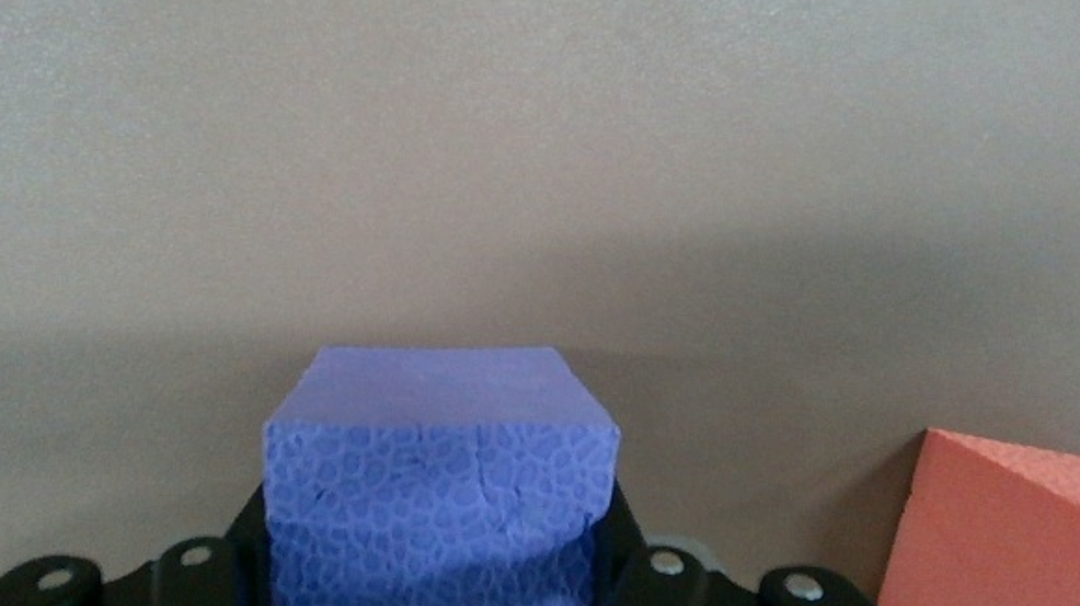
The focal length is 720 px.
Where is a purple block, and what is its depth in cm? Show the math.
Position in the image: (441, 478)
Edge pixels: (268, 512), (603, 512)
Size in pixels = 603 - 268 = 335 px
Real size ≈ 5.6 cm
Distance from the camera = focal length * real size / size in pixels = 720 * 5.6 / 335 = 12.0 cm
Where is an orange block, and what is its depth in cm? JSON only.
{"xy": [982, 575], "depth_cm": 17.1}
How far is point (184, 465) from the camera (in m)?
0.17
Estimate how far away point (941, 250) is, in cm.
19.2
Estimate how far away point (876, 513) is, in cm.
19.7
